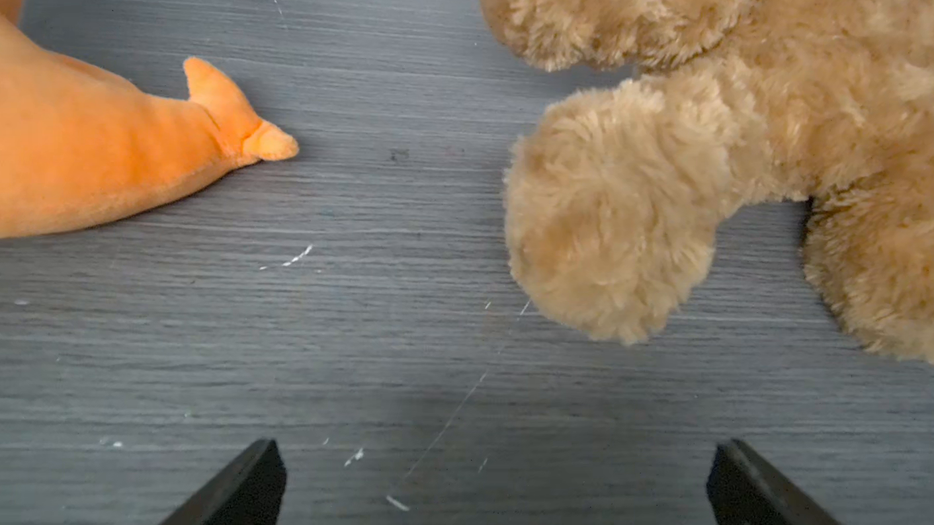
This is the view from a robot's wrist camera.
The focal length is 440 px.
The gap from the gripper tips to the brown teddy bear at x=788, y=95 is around 141 mm.
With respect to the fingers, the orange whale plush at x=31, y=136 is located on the left.
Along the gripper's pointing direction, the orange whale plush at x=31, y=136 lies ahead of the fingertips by 66 mm.
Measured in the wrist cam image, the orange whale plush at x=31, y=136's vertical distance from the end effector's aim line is 46 mm up.
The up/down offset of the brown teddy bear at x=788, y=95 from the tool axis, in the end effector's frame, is 52 mm up.
